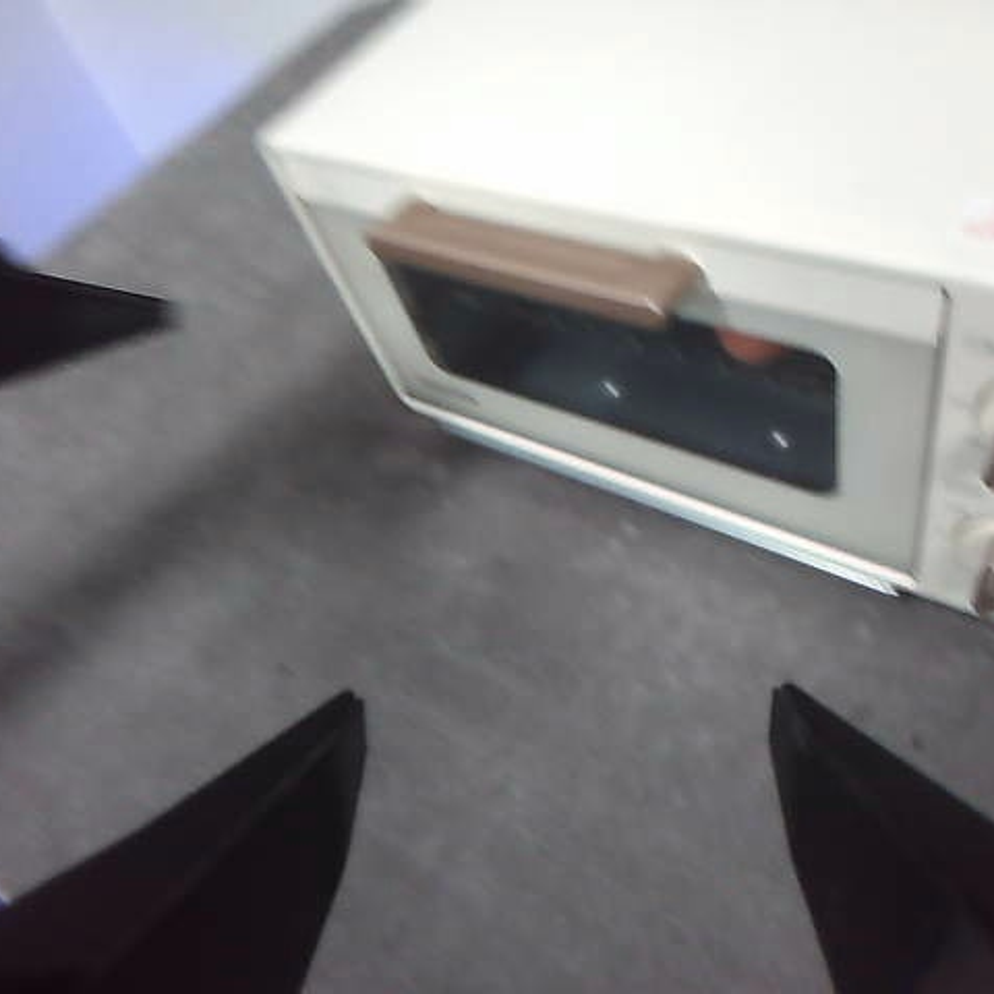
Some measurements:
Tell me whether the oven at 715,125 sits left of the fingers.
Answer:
Nope
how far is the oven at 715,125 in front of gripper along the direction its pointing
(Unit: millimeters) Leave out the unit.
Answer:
242
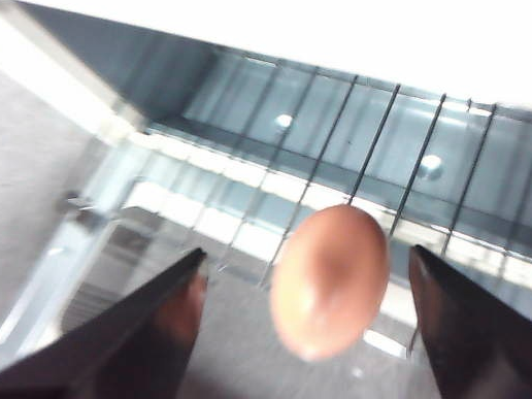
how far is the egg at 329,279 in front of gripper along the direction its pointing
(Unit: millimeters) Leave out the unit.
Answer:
29
